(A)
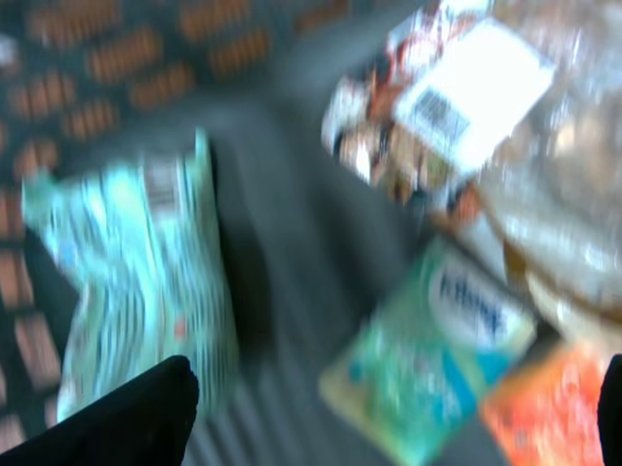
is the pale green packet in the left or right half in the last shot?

right

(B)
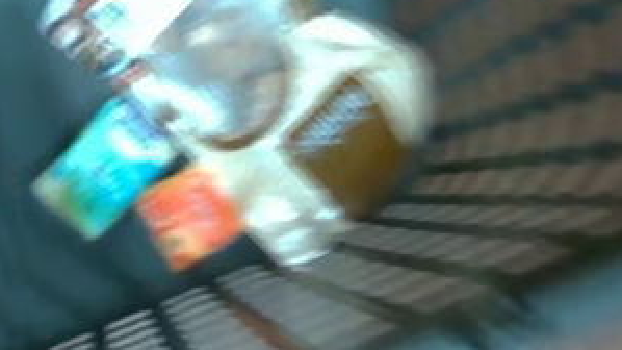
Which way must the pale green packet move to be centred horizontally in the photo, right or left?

right

